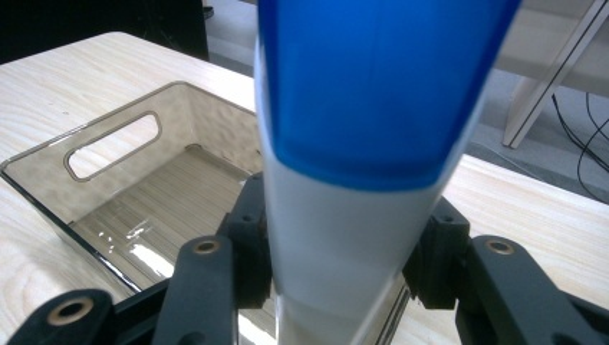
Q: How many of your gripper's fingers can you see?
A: two
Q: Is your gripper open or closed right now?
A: It is closed on something held between its fingers.
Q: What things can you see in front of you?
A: a blue and white object, a see-through bin, a light wooden table, black cables
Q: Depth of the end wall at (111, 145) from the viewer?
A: Roughly 34.0 centimetres
